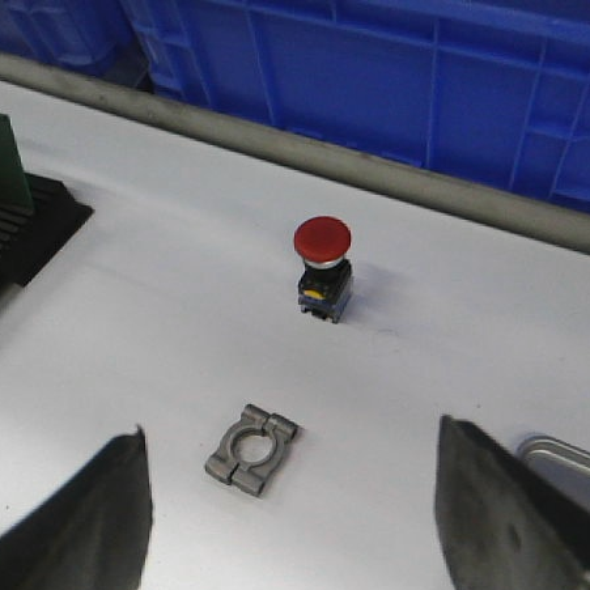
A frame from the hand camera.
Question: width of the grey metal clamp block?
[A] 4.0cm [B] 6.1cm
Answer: A

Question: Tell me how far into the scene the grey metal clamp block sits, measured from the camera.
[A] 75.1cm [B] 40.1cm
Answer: B

